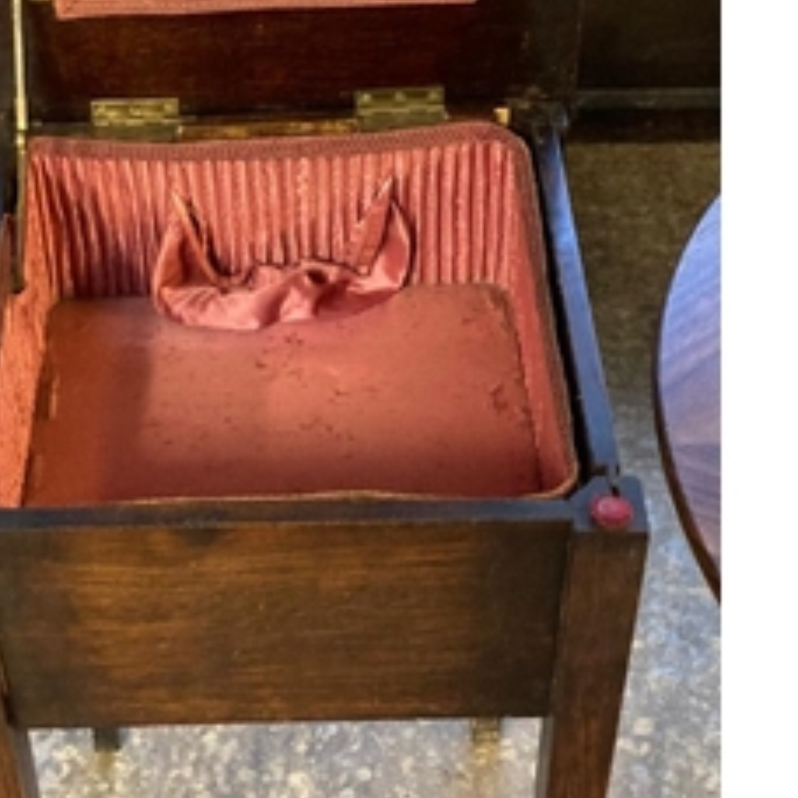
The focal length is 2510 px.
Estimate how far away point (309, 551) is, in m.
1.283
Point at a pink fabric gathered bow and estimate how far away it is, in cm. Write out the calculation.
Location: (274, 285)
Edges: (155, 288), (407, 260)
Span in pixels = √((407 - 155)² + (288 - 260)²) = 254 px
Real span ≈ 15.9 cm
Depth = focal length × real span / span in pixels = 2510 × 15.9 / 254 = 157.1 cm
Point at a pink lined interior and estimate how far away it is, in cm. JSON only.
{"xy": [285, 376], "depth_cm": 153.2}
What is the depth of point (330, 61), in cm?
153.8
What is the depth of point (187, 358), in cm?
154.6
